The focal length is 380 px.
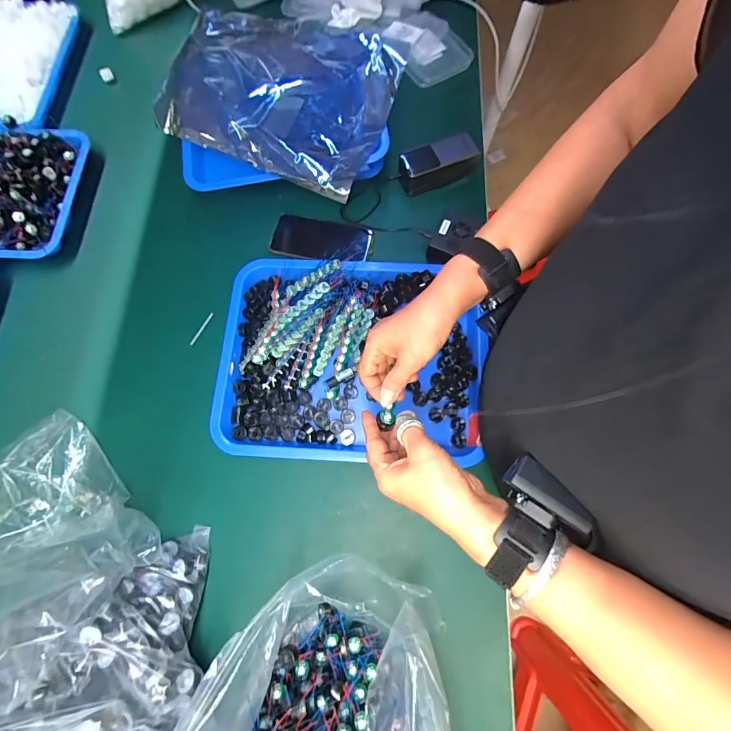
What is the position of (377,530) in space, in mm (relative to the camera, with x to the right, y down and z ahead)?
(16, 222, 512)

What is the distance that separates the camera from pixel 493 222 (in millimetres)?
360

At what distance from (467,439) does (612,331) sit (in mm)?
341

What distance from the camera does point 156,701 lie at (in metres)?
0.387

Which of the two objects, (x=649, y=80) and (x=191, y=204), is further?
(x=191, y=204)

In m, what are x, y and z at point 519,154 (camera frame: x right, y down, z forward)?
(0.634, -0.865, 1.555)

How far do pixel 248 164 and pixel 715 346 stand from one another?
625 millimetres

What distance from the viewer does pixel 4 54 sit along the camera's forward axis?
71.4cm

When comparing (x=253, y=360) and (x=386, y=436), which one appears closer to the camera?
(x=386, y=436)

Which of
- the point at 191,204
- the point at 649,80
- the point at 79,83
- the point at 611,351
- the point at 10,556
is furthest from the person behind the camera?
the point at 79,83

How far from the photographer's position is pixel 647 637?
22.7 cm

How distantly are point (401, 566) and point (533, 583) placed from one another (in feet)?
0.889

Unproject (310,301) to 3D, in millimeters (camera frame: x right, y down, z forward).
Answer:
(-79, -92, 544)

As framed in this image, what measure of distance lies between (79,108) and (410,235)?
65.8 cm

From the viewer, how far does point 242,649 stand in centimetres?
35.2

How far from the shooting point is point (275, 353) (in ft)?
1.776

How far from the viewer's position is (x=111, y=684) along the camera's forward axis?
15.22 inches

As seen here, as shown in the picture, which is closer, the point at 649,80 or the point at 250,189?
the point at 649,80

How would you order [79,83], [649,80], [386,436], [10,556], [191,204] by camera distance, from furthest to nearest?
[79,83] > [191,204] > [10,556] > [386,436] > [649,80]

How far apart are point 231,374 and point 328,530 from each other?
25.9 centimetres

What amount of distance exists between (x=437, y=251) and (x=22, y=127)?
0.755m

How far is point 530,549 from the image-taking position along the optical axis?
0.886 feet

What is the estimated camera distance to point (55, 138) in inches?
24.78
